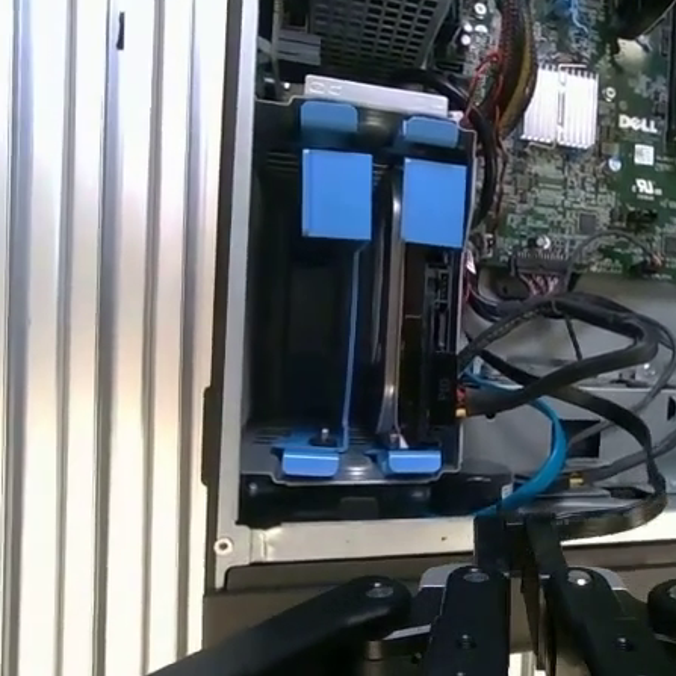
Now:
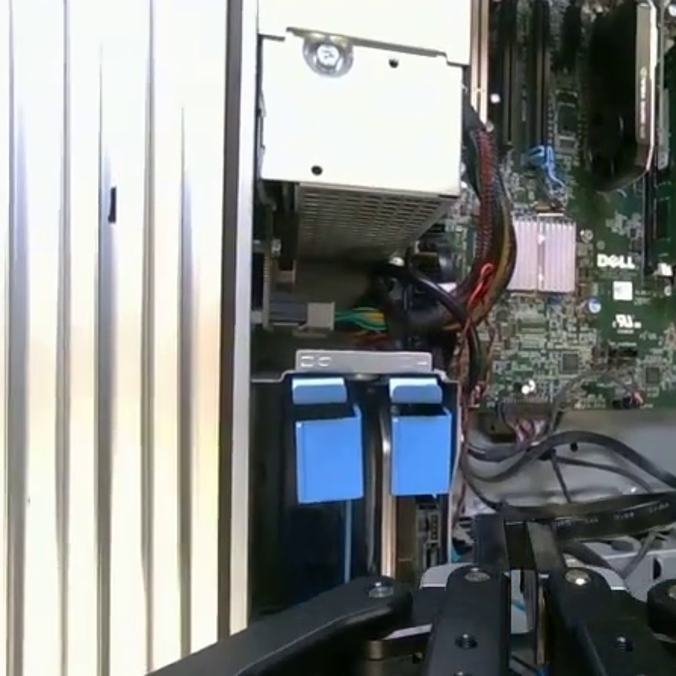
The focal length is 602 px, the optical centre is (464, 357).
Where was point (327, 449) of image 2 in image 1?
[335, 184]
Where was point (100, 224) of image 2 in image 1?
[109, 46]
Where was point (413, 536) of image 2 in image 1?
[422, 293]
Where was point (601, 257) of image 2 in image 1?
[623, 118]
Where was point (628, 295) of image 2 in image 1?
[649, 160]
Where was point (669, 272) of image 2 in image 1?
out of view
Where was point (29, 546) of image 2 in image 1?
[29, 369]
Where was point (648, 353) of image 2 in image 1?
[668, 221]
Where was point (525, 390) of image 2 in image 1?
[540, 245]
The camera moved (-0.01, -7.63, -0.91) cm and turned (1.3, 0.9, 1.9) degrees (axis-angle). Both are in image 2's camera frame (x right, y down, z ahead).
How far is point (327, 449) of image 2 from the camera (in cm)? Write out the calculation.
Same point in image 1: (335, 184)
Lens distortion: small
With the camera's turn undone = (335, 184) rotated by (-1.3, -0.9, -1.9) degrees = (320, 203)
Parallax in y = 203 - 449 = -246 px
Pixels from centre = 203 - 357 = -154 px
Depth = (focal length × move down - pixels from centre × move ahead) / parallax = (602 × (-7.63) - (-154) × (-0.91)) / (-246) = (-4593.26 - 140.14) / (-246) = -4733.4 / (-246) = 19.2 cm
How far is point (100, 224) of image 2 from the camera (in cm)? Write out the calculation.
Same point in image 1: (109, 46)
Lens distortion: small
With the camera's turn undone = (109, 46) rotated by (-1.3, -0.9, -1.9) degrees = (90, 72)
Parallax in y = 72 - 224 = -152 px
Pixels from centre = 72 - 357 = -285 px
Depth = (focal length × move down - pixels from centre × move ahead) / parallax = (602 × (-7.63) - (-285) × (-0.91)) / (-152) = (-4593.26 - 259.35) / (-152) = -4852.61 / (-152) = 31.9 cm
